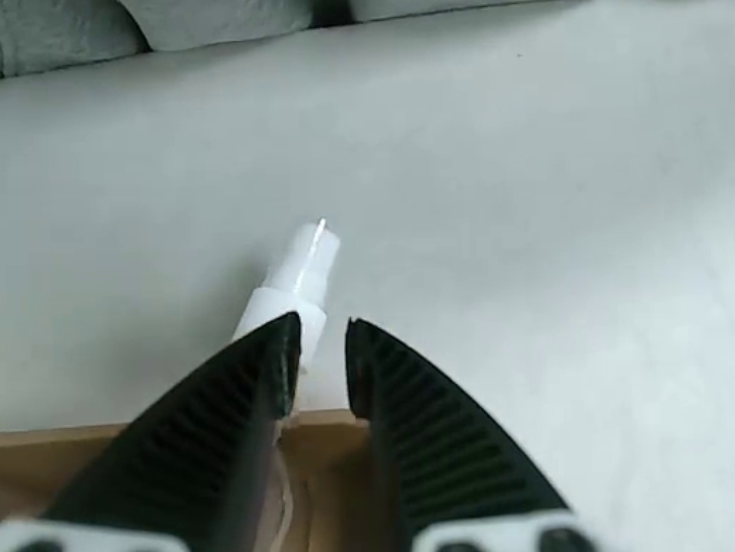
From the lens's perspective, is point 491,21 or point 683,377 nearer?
point 683,377

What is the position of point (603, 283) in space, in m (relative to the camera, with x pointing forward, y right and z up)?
(0.249, 0.091, -0.003)

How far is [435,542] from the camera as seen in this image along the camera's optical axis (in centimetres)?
7.9

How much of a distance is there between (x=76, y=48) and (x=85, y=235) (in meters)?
0.111

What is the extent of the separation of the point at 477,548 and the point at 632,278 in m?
0.194

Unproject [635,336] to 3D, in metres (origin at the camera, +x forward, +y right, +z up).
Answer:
(0.236, 0.098, -0.022)

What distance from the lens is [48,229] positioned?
310 mm

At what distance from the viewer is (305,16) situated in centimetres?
33.6

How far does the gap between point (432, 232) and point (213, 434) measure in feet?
0.604

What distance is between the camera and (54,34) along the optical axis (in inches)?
12.96

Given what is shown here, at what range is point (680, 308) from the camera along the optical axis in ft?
0.782

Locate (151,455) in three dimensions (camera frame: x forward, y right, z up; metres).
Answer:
(0.096, -0.033, -0.027)

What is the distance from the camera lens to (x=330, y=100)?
0.324 m

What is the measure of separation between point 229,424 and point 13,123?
0.326 meters

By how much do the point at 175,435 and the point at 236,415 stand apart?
11mm

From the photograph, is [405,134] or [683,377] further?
[405,134]

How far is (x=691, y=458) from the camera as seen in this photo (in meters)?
0.211

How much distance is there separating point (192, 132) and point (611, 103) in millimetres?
206

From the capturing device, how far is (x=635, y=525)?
0.668 feet

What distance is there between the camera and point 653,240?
25.5 cm
